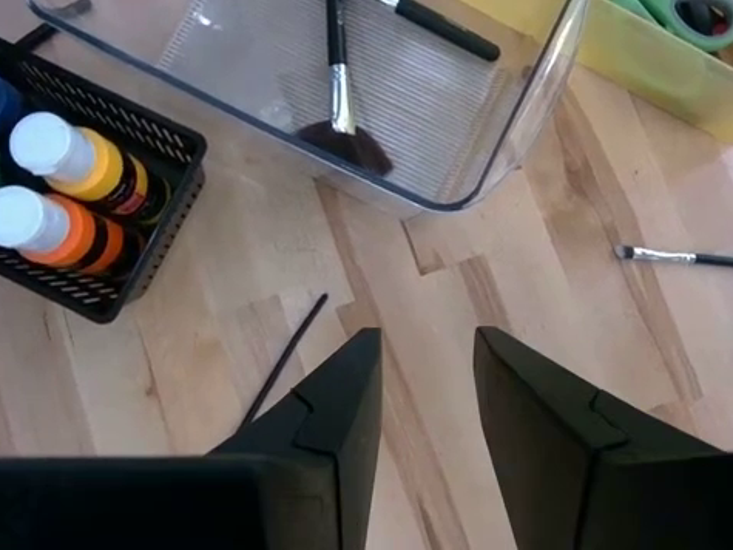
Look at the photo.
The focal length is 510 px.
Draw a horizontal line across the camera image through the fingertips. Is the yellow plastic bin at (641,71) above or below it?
above

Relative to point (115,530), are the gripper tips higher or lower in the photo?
higher

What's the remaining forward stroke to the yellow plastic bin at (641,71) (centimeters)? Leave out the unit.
23.9

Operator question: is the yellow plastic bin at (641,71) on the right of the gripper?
yes

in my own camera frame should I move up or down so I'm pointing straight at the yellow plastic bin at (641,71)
up

